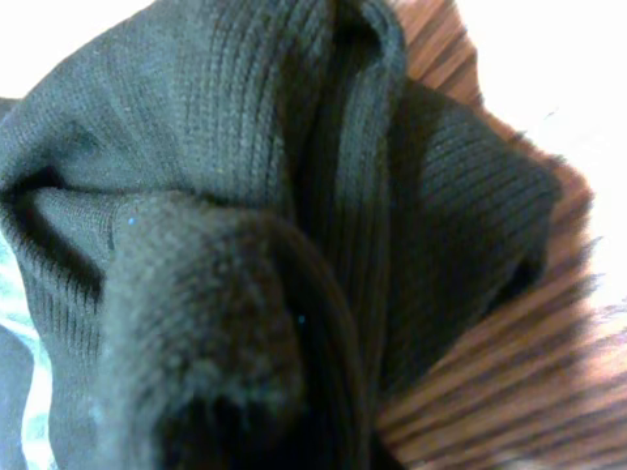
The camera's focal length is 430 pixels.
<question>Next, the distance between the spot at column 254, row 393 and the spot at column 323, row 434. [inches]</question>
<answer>About 0.5 in apart.</answer>
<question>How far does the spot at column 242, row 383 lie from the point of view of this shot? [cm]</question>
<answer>Roughly 5.6 cm from the viewpoint.</answer>
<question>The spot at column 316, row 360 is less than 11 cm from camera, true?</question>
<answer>yep</answer>
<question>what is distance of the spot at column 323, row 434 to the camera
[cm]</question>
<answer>It's roughly 6.1 cm from the lens.</answer>
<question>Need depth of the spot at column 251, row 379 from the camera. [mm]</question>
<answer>Approximately 56 mm.</answer>
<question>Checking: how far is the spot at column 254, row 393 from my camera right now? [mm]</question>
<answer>That's 56 mm.</answer>
